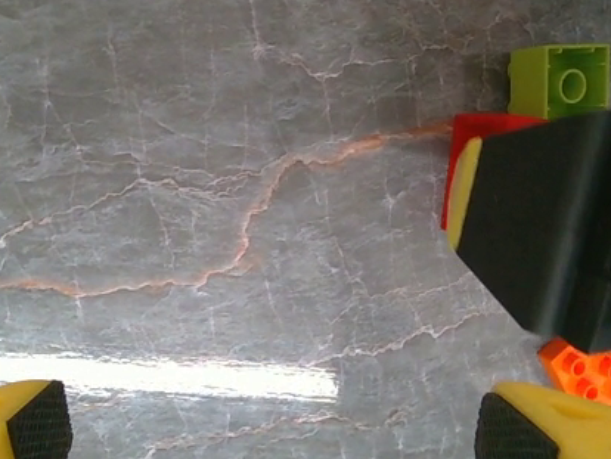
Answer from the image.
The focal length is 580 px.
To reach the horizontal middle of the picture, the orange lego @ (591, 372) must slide left.
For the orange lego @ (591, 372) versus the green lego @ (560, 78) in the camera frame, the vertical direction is down.
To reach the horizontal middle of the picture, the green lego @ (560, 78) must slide left.
